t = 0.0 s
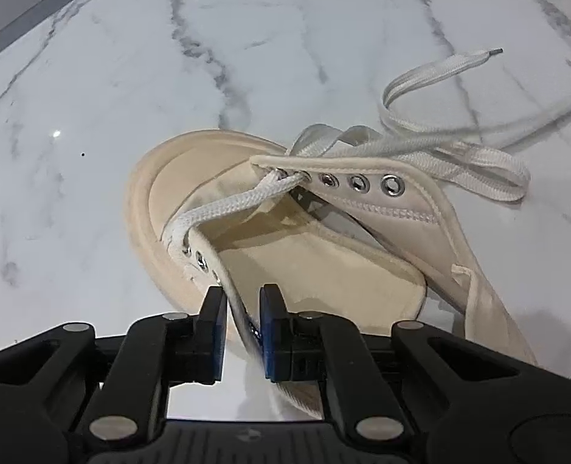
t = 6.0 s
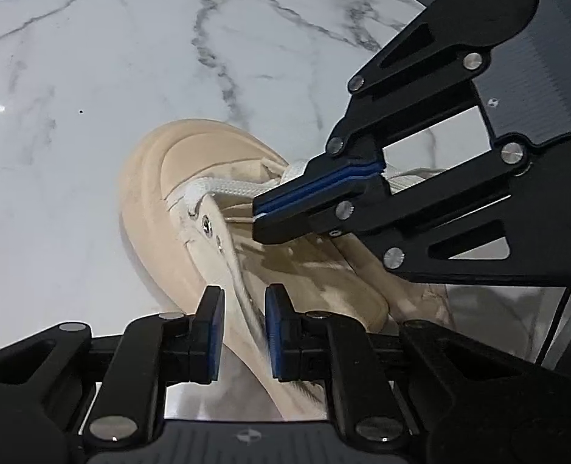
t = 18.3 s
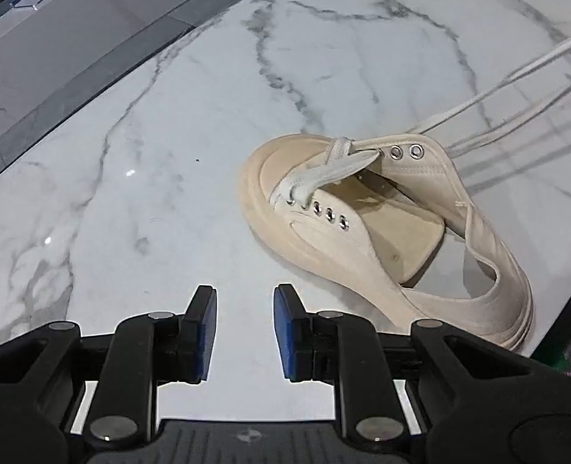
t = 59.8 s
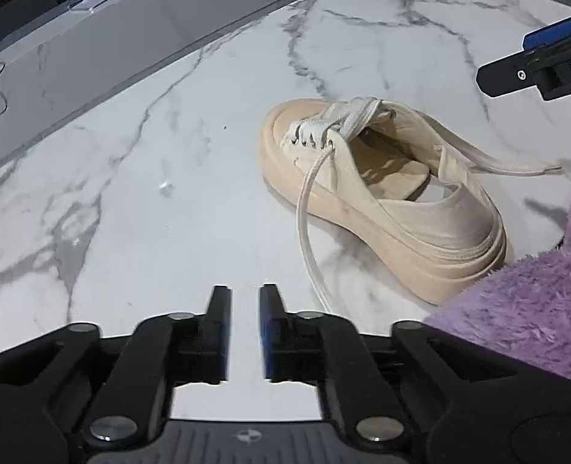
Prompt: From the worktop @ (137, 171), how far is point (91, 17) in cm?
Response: 122.3 centimetres

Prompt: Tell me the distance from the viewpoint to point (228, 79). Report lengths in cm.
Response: 59.4 centimetres

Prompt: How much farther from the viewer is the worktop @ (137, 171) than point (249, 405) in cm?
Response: 20.3 centimetres

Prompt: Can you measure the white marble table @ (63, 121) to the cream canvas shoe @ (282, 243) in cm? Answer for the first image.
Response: 24.3 centimetres

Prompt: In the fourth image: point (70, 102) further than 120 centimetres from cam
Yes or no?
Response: yes

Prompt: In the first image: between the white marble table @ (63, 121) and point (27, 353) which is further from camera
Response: the white marble table @ (63, 121)

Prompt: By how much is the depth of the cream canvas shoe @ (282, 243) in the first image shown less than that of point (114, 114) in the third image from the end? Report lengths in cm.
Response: 10.4 centimetres

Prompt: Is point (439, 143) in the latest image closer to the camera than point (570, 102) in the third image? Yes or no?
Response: yes

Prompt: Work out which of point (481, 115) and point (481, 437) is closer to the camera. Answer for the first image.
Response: point (481, 437)

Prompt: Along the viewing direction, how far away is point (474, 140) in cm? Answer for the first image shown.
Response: 29.4 centimetres

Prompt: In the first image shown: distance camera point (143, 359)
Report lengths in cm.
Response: 8.2 centimetres

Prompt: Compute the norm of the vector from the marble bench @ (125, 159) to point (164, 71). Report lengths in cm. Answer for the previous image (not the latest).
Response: 16.4 centimetres

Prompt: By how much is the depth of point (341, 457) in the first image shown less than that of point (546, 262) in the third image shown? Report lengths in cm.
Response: 25.6 centimetres

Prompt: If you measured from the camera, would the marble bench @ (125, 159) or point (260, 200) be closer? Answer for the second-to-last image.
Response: point (260, 200)

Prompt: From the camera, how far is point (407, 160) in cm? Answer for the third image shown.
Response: 28.9 centimetres

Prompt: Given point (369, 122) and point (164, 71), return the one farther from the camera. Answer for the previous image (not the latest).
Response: point (164, 71)

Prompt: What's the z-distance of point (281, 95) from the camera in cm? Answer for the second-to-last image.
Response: 48.7 centimetres

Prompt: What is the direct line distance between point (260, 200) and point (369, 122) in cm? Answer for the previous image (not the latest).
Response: 16.3 centimetres

